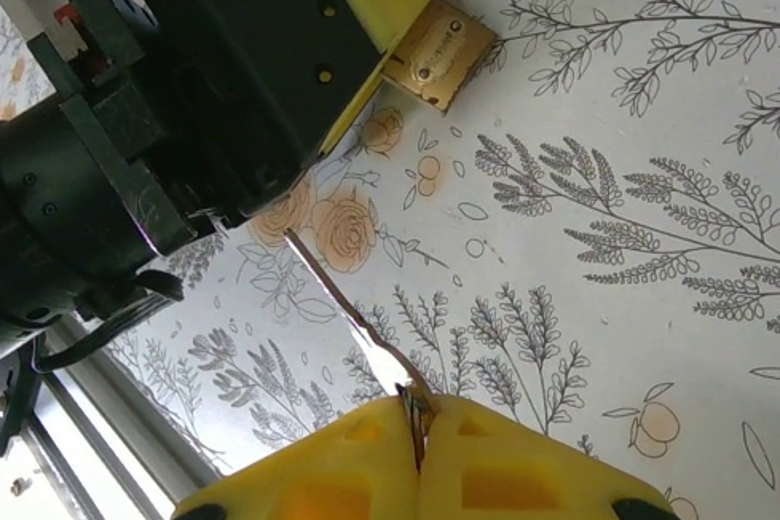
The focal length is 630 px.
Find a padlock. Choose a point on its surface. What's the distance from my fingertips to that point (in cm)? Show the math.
Where the fingertips would meet: at (417, 431), depth ≈ 9.3 cm
Padlock: at (445, 53), depth ≈ 19.0 cm
Ahead = object depth − fingertip depth = 19.0 − 9.3 = 9.7 cm
Right of the fingertips ≈ 1.0 cm
Down from the fingertips ≈ -7.8 cm
Distance = √(ahead² + right² + down²) = √(9.7² + 1.0² + (-7.8)²) = 12.5 cm
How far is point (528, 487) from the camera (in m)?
0.072
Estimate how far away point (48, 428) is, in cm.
34.8
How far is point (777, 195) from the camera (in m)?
0.142
